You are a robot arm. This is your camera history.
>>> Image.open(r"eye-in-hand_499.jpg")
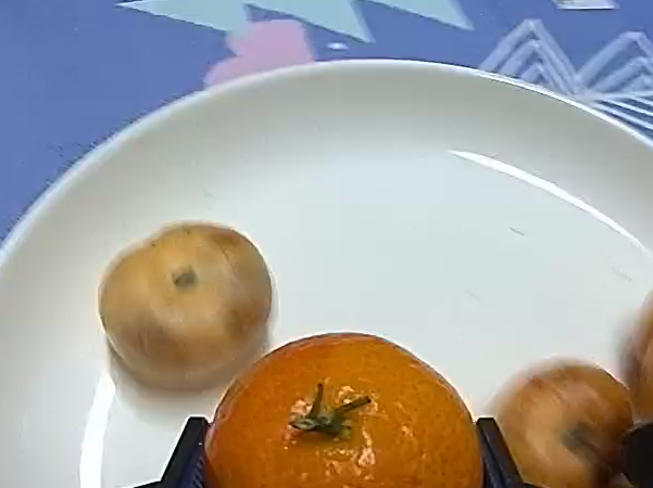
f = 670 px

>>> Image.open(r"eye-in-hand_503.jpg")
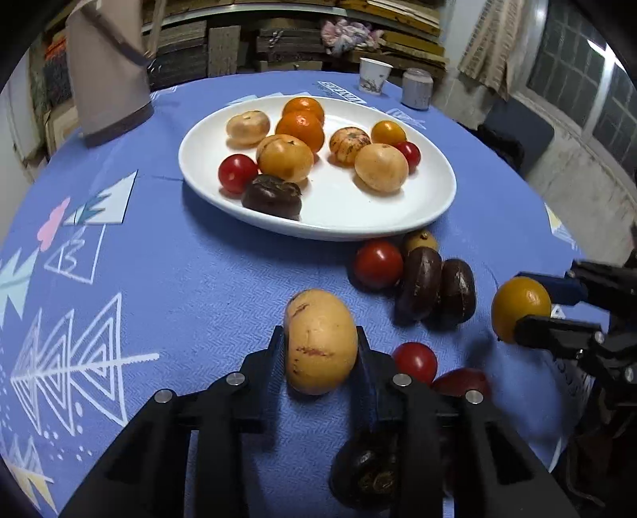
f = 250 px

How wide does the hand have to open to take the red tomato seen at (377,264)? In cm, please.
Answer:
3cm
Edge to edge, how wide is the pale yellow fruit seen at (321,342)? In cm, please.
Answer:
3cm
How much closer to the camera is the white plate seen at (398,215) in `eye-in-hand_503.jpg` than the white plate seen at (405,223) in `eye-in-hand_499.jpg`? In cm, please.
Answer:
3cm
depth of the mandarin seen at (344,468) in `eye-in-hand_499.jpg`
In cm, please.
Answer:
9cm
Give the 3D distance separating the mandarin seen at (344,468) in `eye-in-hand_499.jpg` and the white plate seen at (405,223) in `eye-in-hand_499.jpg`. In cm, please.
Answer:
14cm
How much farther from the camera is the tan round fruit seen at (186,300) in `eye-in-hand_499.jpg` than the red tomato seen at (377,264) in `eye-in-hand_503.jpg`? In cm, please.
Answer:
2cm
